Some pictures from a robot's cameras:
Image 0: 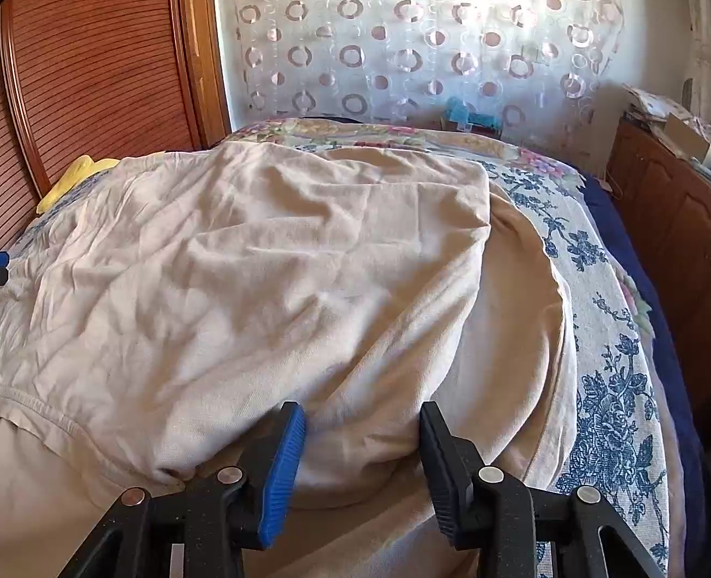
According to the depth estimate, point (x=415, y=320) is 13.9 centimeters from the camera.
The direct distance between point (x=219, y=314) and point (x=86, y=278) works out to 14.8 centimeters.
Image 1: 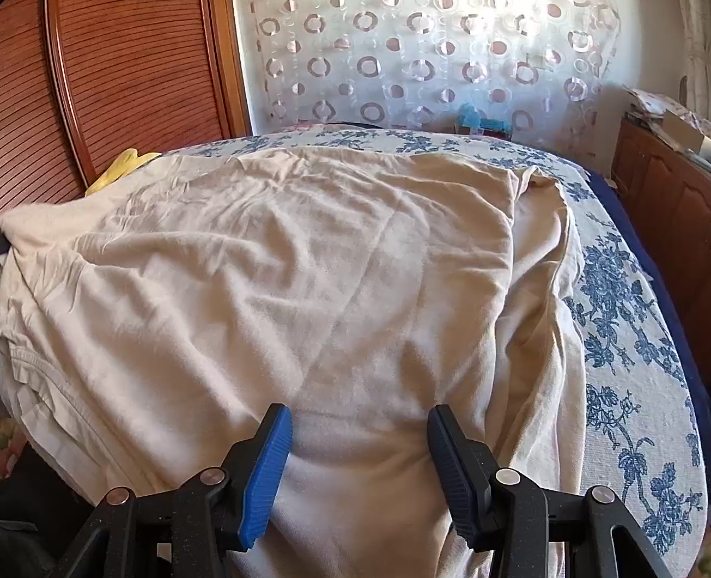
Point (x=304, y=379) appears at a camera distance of 14.4 centimeters.
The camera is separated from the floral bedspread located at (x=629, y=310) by 17.3 centimeters.
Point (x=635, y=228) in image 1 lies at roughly 133.4 centimeters from the camera.
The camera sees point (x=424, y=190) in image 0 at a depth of 22.3 centimeters.
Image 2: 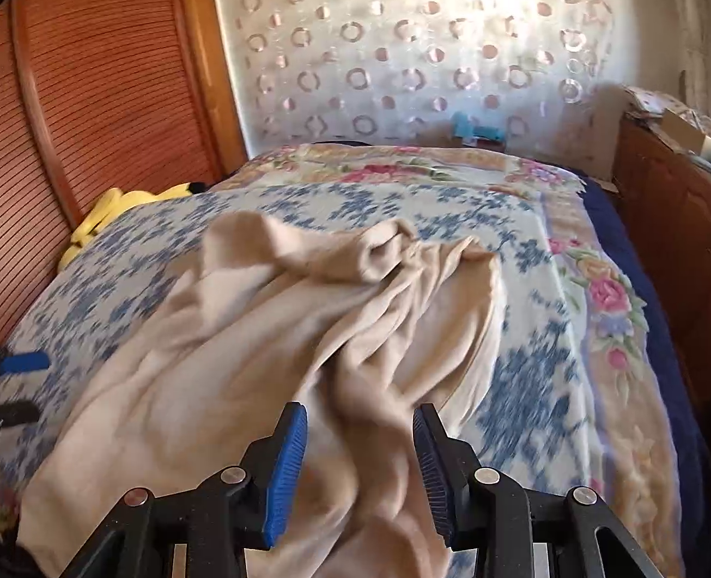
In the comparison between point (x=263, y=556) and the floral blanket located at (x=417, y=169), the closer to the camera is point (x=263, y=556).
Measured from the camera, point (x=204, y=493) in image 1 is 6.4 centimeters away.
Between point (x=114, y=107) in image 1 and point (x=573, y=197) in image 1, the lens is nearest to point (x=573, y=197) in image 1.
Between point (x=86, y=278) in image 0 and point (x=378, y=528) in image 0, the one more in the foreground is point (x=378, y=528) in image 0.
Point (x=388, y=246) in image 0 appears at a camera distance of 18.8 centimeters.
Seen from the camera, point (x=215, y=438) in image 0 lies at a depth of 10.7 centimeters.
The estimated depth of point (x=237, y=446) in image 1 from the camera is 8.7 centimeters.
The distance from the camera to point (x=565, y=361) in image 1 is 13.6 centimeters.
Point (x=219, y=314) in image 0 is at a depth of 16.7 centimeters.
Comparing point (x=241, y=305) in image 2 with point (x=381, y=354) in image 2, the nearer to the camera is point (x=381, y=354) in image 2.
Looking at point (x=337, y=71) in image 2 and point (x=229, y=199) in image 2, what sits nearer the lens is point (x=229, y=199) in image 2.
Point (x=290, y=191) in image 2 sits 46.9 centimeters from the camera.
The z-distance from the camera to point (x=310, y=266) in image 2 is 24.2 centimeters.
